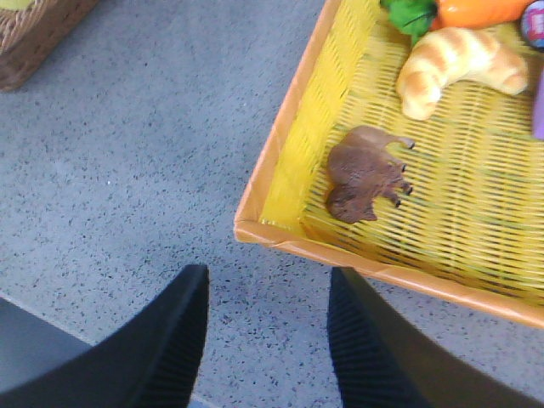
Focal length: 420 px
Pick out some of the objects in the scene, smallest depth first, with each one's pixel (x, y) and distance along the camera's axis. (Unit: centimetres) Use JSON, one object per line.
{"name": "brown animal figurine", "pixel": [360, 168], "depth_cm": 29.1}
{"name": "yellow woven tray", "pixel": [470, 233], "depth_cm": 30.4}
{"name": "purple object", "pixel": [538, 107], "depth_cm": 34.4}
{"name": "toy croissant", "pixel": [444, 57], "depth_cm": 34.5}
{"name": "brown wicker basket", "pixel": [28, 36], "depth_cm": 35.3}

